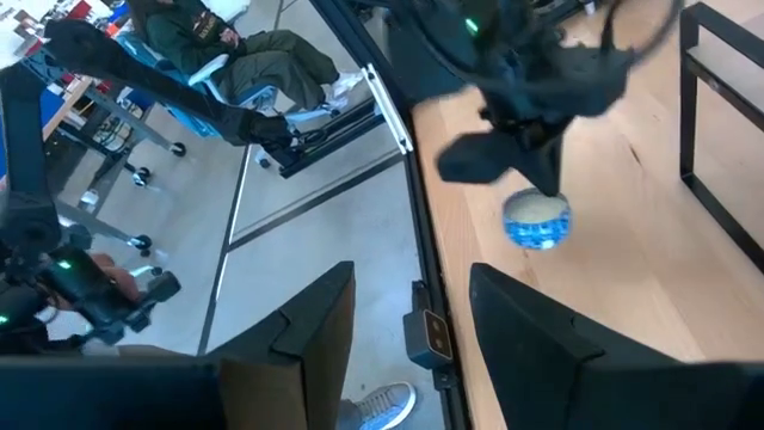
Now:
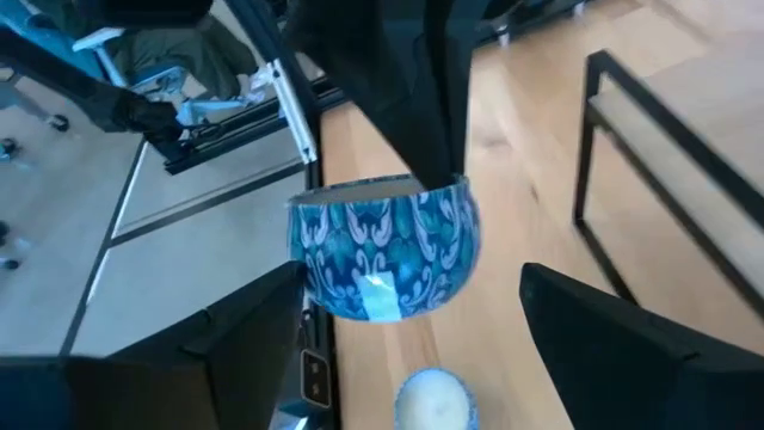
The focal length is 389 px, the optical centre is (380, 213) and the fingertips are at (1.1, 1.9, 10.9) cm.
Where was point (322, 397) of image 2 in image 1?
[445, 350]
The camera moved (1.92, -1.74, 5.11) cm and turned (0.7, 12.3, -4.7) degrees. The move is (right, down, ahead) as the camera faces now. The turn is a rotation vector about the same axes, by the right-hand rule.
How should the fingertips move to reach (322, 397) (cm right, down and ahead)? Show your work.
In image 1: (445, 350)
Lens distortion: small
With the camera's turn undone = (445, 350) rotated by (-0.7, -12.3, 4.7) degrees = (350, 355)
Shift in y = 355 − 397 = -42 px
Pixels from centre = 355 − 213 = 142 px
Depth = (focal length × move down − pixels from centre × move ahead) ÷ shift = (389 × (-1.74) − 142 × 5.11) ÷ (-42) = (-676.86 − 725.62) ÷ (-42) = -1402.48 ÷ (-42) = 33.4 cm
Right of the camera ≈ -4.9 cm
Down from the camera ≈ 15.9 cm
Offset = (right, down, depth) − fingertips = (-4.9, 15.9, 33.4) − (1.1, 1.9, 10.9) = (-6.0, 14.0, 22.5) cm
Is that point where the fingertips would close? no
